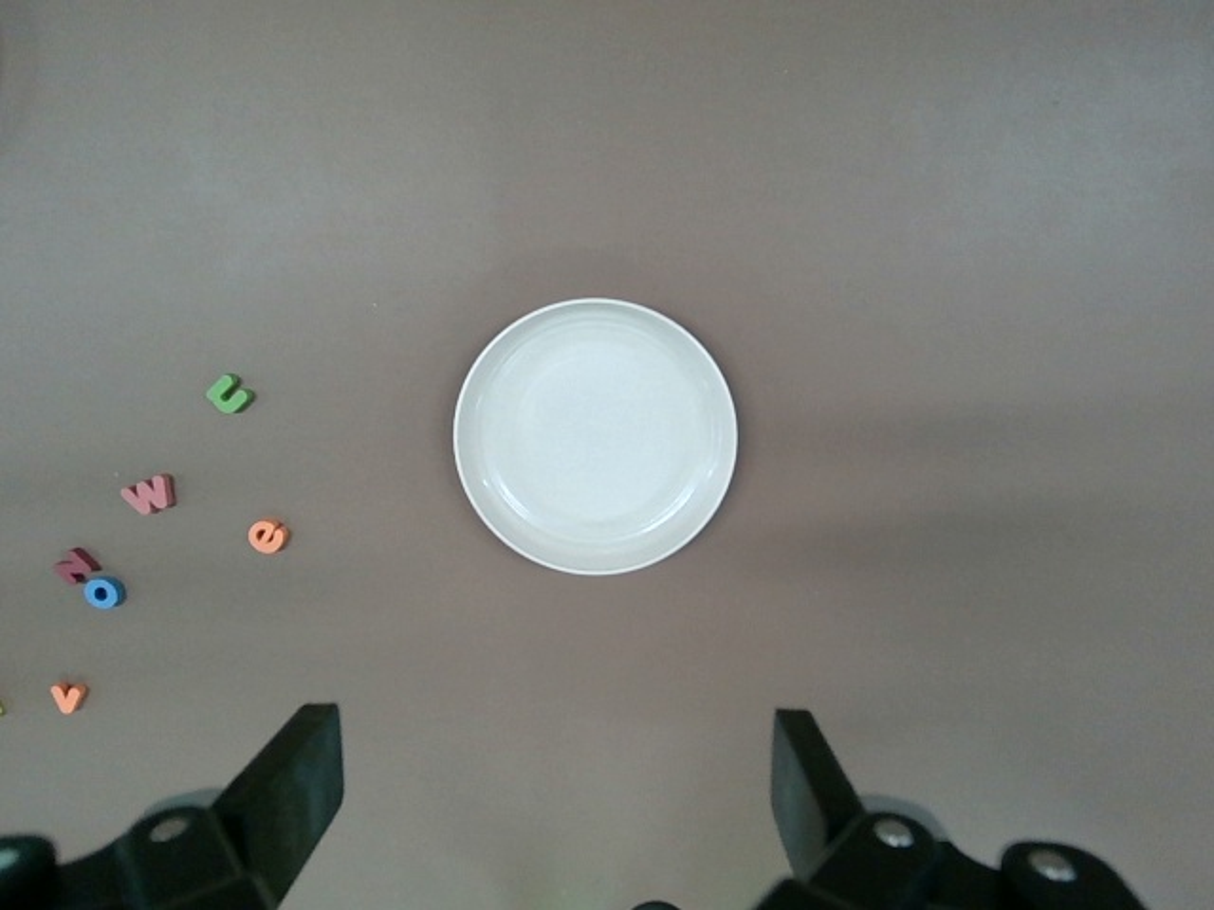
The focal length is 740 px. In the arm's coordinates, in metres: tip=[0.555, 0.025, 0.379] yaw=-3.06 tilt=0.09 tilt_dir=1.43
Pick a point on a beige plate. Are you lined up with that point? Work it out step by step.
Beige plate: at (596, 433)
Where the gripper would land: (602, 432)
Offset right in the image ≈ -0.004 m
Offset up in the image ≈ -0.001 m
Image right, in the arm's axes = (cos(yaw), sin(yaw)) = (cos(-3.06), sin(-3.06)) = (-0.997, -0.082)
Image up, in the arm's axes = (-sin(yaw), cos(yaw)) = (0.082, -0.997)
Move = offset right · image right + offset up · image up = -0.004 · (-0.997, -0.082) + (-0.001) · (0.082, -0.997) = (0.004, 0.001) m
New position = tip + move = (0.555, 0.025) + (0.004, 0.001) = (0.559, 0.026) m
Distance to move = √(0.004² + 0.001²) = 0.004 m
Lined up (within 0.02 m)? 0.004 < 0.02, so yes
